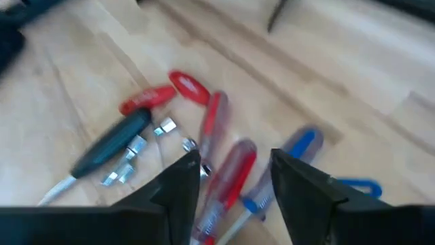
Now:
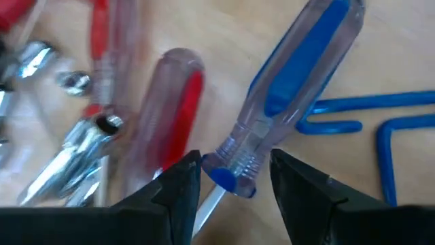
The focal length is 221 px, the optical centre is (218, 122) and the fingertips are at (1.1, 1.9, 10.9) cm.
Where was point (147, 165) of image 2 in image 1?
[221, 198]
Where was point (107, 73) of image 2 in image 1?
[206, 143]
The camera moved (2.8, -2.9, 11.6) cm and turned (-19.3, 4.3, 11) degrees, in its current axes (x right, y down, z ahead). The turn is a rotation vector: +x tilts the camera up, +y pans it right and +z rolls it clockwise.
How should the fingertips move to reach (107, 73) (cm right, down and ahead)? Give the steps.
In image 1: (206, 143)
Lens distortion: small
With the camera's turn undone = (206, 143) rotated by (19.3, -4.3, -11) degrees = (186, 71)
Disparity in x = 186 - 107 = 79 px
Pixels from centre = 186 - 218 = -32 px
Depth = (focal length * move right - pixels from centre * move ahead) / disparity = (221 * 2.8 - (-32) * 11.6) / 79 = (618.8 - (-371.2)) / 79 = 990 / 79 = 12.5 cm
Right of the camera = (x - centre x) * depth / focal length = (107 - 218) * 12.5 / 221 = -6.3 cm
Down from the camera = (y - centre y) * depth / focal length = (73 - 122) * 12.5 / 221 = -2.8 cm
From the fingertips = (right, down, depth) - fingertips = (-6.3, -2.8, 12.5) - (1.1, 1.9, 10.9) = (-7.4, -4.7, 1.6) cm
Between the fingers? no
